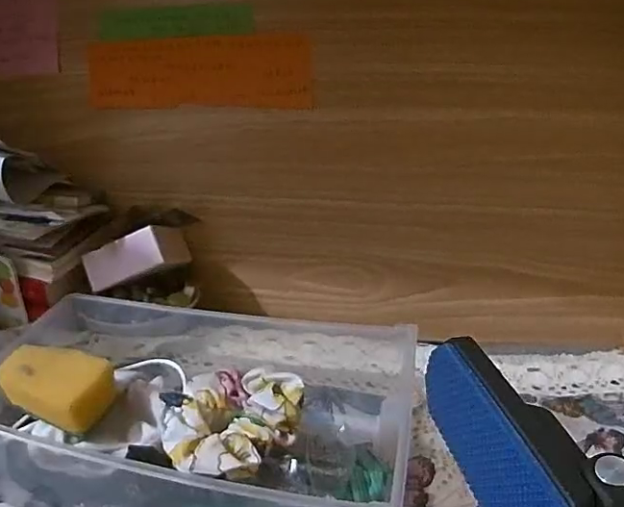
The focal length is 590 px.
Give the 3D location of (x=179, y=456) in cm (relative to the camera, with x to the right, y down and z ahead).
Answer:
(-5.9, 9.7, 26.4)

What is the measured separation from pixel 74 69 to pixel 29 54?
0.053m

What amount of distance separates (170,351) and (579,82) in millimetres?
397

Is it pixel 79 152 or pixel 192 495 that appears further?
pixel 79 152

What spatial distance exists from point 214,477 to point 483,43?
0.370 metres

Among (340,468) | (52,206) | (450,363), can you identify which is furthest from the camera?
(52,206)

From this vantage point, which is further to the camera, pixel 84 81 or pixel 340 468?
pixel 84 81

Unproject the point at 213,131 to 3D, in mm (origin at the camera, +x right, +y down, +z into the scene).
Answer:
(-84, -106, 501)

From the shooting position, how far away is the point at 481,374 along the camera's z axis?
0.104 m

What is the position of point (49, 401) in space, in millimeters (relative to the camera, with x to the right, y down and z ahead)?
(-137, 83, 290)

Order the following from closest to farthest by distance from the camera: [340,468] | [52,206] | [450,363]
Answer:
[450,363] < [340,468] < [52,206]

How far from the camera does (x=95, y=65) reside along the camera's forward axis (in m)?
0.493

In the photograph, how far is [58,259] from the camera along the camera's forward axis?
18.07 inches

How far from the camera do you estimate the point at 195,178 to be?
0.520m

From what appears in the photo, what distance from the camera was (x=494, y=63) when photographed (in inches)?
17.55

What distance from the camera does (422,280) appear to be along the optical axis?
0.522 m

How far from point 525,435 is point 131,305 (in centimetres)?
36.5

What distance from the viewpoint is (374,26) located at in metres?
0.449

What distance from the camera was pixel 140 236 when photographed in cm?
47.1

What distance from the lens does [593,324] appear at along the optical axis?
1.679 feet

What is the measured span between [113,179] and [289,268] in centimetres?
18.5

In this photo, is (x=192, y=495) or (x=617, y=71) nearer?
(x=192, y=495)

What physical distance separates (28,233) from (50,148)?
13.7cm
